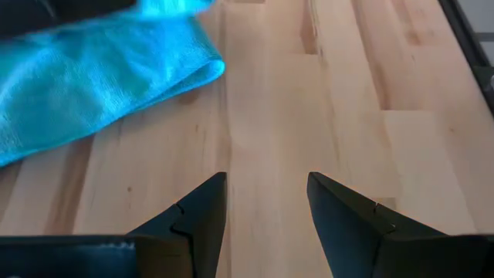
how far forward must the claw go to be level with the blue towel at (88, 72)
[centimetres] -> ~9.4 cm
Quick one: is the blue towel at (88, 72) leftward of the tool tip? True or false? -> true
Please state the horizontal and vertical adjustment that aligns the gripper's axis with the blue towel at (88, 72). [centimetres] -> left by 13.0 cm, up by 4.1 cm
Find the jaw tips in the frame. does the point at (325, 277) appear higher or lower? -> lower
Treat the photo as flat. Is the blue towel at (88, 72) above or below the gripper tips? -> above
